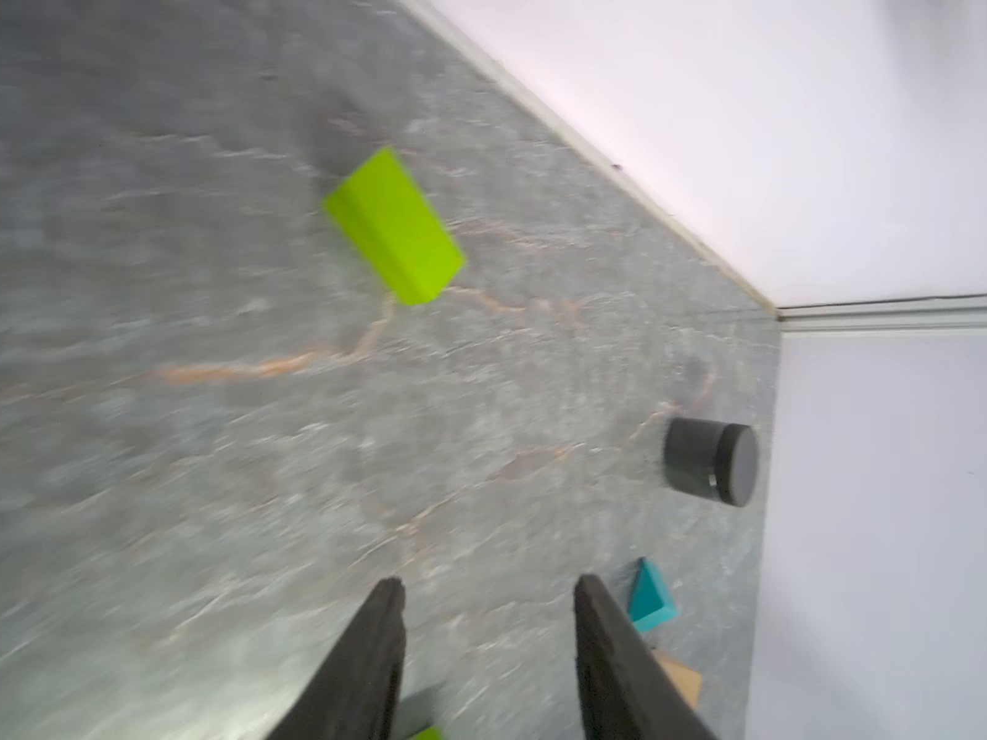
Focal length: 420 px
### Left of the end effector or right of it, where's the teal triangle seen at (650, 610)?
Right

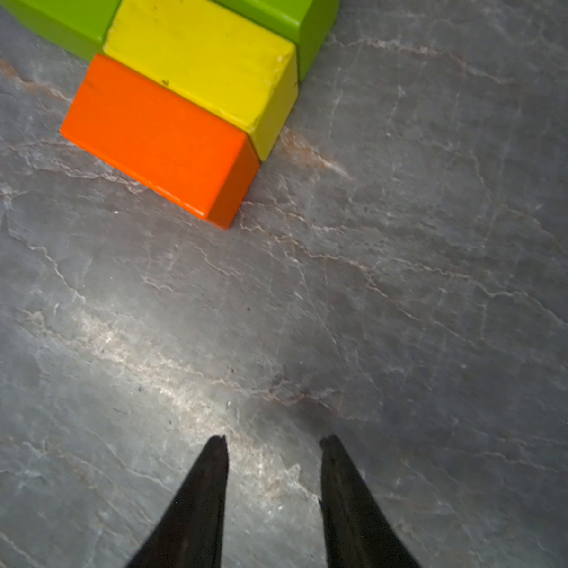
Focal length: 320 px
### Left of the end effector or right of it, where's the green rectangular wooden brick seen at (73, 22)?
Left

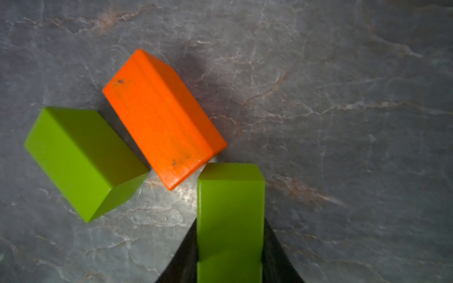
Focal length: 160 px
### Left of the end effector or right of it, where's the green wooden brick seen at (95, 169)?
Left

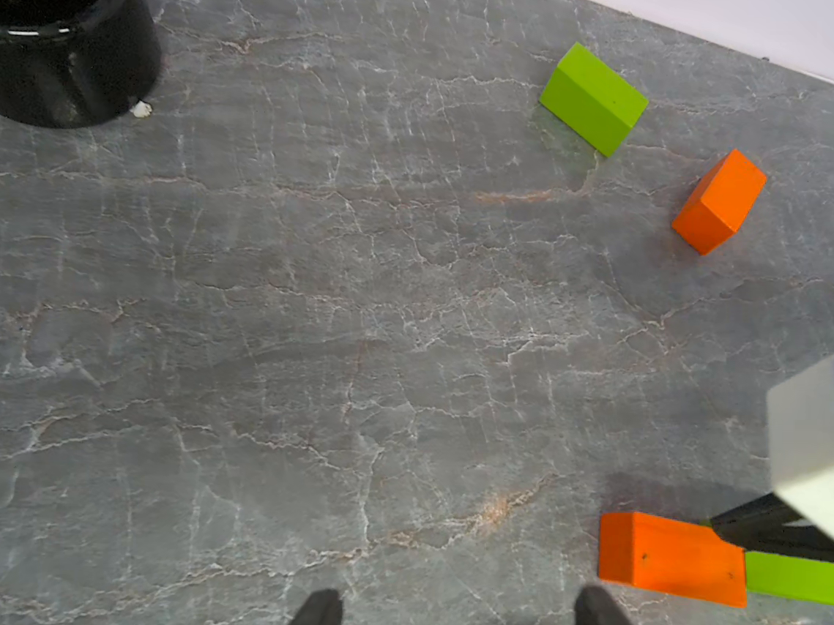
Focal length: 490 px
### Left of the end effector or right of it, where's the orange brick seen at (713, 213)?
Right

